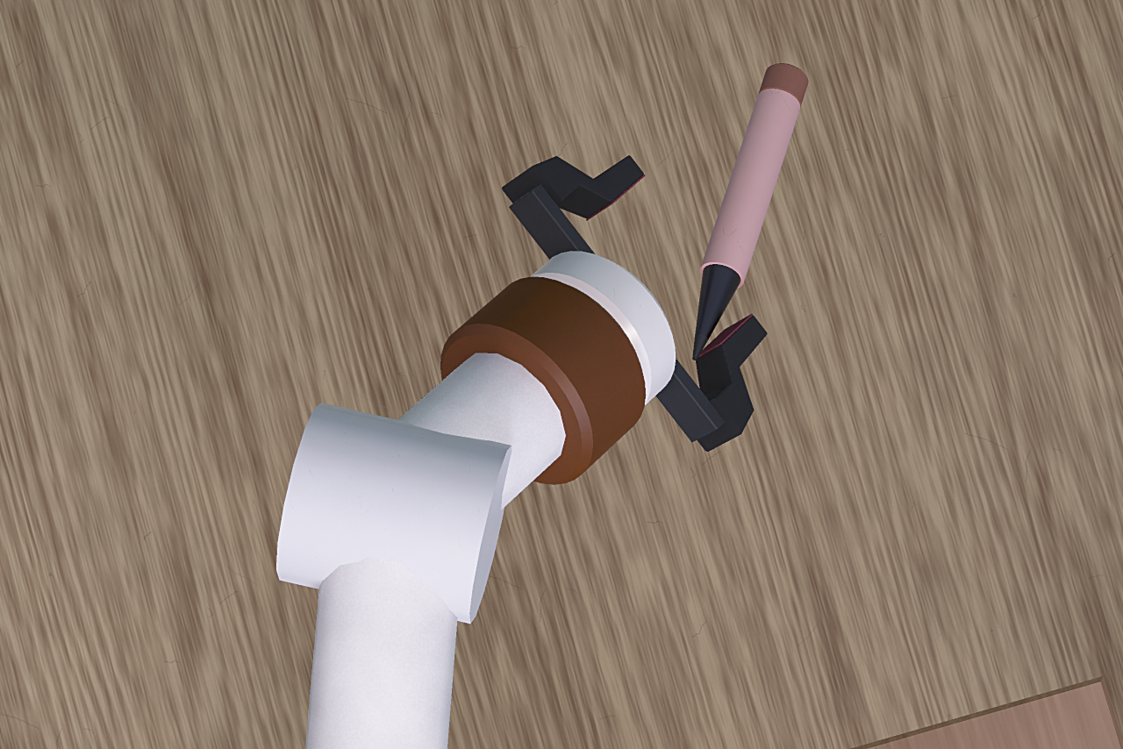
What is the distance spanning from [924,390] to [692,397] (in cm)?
87.4

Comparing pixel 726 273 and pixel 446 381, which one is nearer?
pixel 446 381

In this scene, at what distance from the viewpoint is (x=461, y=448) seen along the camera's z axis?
1251mm

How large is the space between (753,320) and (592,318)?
0.10 m

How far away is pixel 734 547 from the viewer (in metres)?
2.20

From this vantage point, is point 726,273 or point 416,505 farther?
point 726,273

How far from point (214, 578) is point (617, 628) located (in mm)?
259

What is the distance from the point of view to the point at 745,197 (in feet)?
4.57

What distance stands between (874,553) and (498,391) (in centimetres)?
94.3

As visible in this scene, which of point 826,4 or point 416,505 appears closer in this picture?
point 416,505

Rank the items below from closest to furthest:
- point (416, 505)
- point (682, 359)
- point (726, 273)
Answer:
point (416, 505), point (726, 273), point (682, 359)

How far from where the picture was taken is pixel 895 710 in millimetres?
2179

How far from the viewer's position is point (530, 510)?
7.236 ft

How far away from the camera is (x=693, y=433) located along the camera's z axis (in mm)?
1358

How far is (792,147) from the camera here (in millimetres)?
2224

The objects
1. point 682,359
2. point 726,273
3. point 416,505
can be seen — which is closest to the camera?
point 416,505

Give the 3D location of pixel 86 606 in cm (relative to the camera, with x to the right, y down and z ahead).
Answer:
(-30.4, 14.8, 221.3)

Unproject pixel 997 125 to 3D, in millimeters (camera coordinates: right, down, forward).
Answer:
(280, -159, 2219)

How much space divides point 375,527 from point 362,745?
7.8cm

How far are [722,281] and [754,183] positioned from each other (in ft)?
0.16

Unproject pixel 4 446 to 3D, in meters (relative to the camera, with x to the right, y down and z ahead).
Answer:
(-0.358, 0.047, 2.228)

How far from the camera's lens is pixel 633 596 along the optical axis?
2196 millimetres

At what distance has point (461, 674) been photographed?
2.20 m
